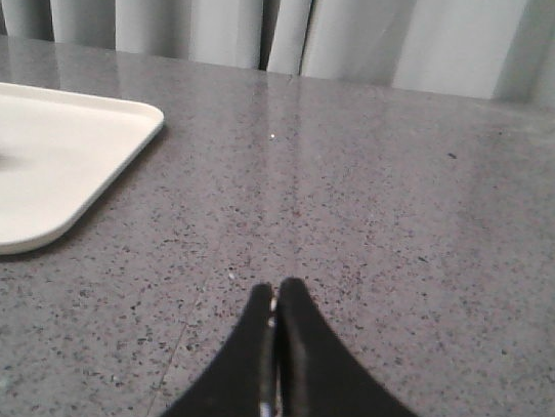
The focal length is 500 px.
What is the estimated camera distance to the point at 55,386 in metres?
0.21

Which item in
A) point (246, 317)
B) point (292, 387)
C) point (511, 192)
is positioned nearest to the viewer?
point (292, 387)

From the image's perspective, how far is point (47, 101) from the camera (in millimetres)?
451

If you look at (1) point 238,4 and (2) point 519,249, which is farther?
(1) point 238,4

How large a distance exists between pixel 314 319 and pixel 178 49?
62.8 centimetres

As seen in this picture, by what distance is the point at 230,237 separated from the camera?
31.2 centimetres

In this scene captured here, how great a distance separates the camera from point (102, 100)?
44.7cm

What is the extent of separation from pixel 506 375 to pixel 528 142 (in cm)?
32.5

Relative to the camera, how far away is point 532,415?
8.80 inches

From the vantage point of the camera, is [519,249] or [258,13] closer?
[519,249]

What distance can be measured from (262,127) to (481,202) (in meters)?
0.20

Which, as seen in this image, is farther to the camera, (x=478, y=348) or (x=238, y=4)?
(x=238, y=4)

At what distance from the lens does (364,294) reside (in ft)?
0.92

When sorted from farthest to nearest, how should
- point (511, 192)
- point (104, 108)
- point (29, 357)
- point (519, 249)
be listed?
point (104, 108) → point (511, 192) → point (519, 249) → point (29, 357)

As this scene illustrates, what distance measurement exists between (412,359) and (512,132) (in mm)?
357

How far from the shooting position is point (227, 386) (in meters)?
0.07

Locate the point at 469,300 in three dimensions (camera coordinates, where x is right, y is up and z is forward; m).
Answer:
(0.106, -0.051, 0.284)

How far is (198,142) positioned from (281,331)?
0.35m

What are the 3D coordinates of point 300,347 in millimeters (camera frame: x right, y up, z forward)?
(4, -23, 84)

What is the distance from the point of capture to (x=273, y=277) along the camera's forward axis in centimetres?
28.4

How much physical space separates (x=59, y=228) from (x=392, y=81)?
49.8cm

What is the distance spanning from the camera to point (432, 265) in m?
0.31

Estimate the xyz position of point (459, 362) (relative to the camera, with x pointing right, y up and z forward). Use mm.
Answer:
(86, -72, 245)
